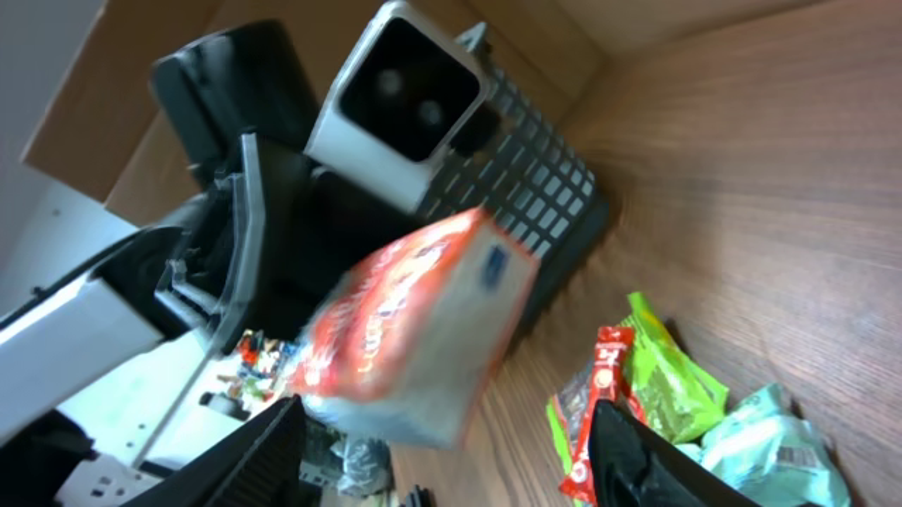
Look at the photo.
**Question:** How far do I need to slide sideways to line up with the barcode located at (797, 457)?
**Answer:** right 20.4 centimetres

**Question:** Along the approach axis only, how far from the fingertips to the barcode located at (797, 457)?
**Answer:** 12.0 centimetres

